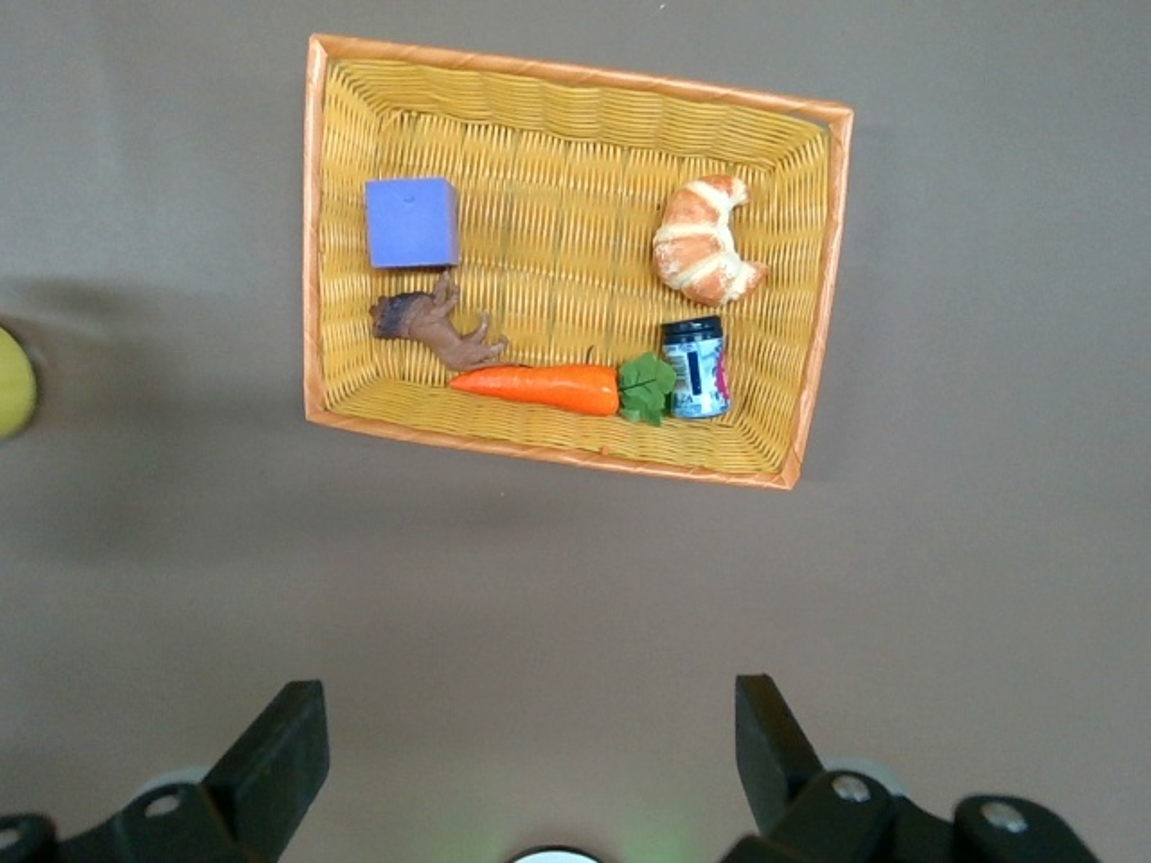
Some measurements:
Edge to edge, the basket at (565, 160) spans 27.8 centimeters.
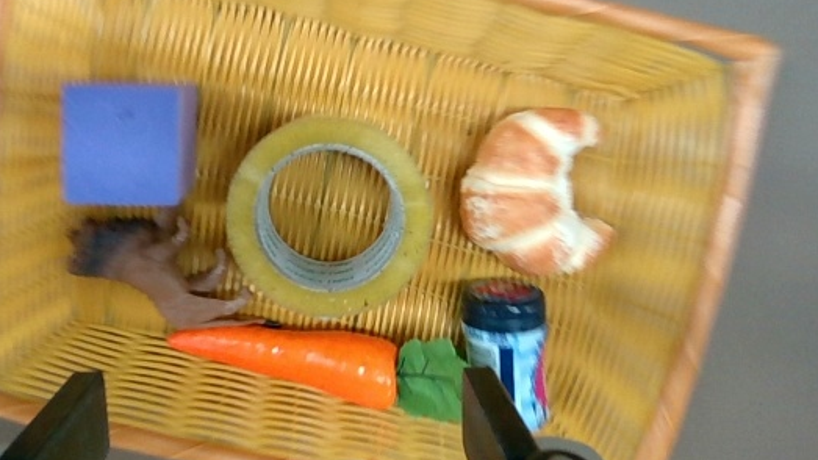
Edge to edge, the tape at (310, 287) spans 11.0 centimeters.
